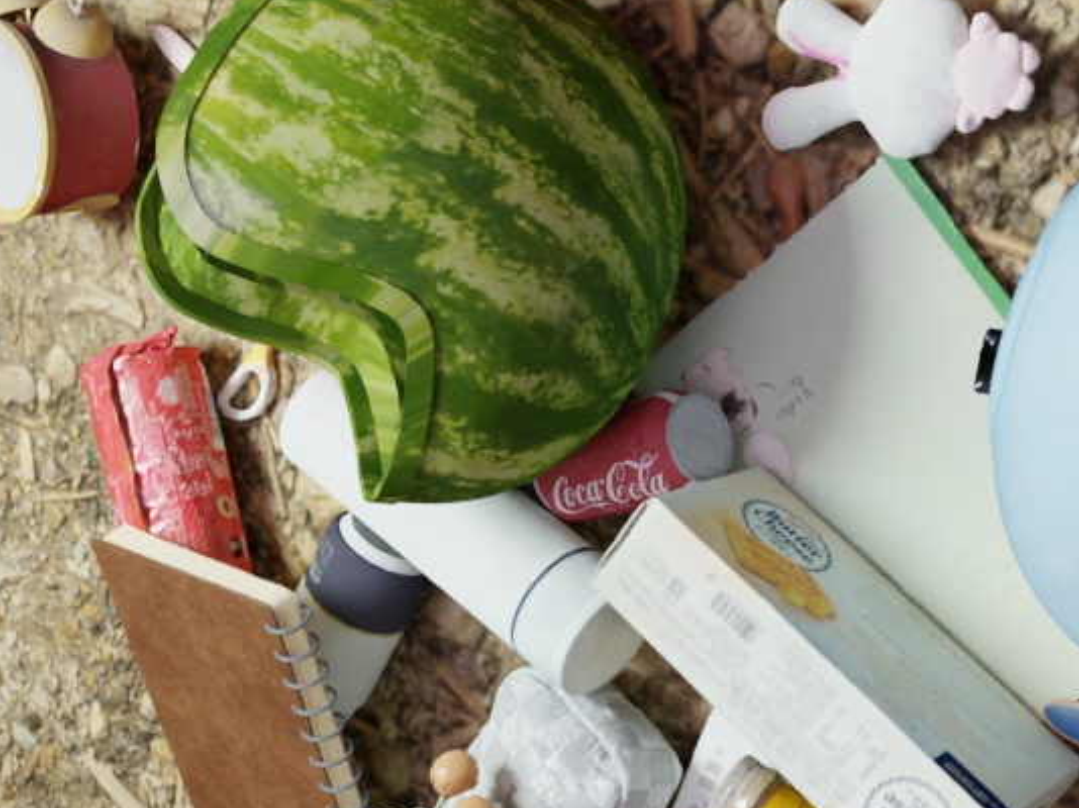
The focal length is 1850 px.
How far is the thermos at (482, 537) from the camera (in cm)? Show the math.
Edges: (294, 392), (630, 661)
Real size parallel to the image plane ≈ 22.4 cm
Size in pixels = √((630 - 294)² + (661 - 392)²) = 430 px
Depth = focal length · real size / size in pixels = 1850 · 22.4 / 430 = 96.4 cm
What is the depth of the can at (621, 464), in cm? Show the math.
Edges: (537, 497), (728, 419)
Real size parallel to the image plane ≈ 10.1 cm
Size in pixels = √((728 - 537)² + (497 - 419)²) = 206 px
Depth = focal length · real size / size in pixels = 1850 · 10.1 / 206 = 90.7 cm
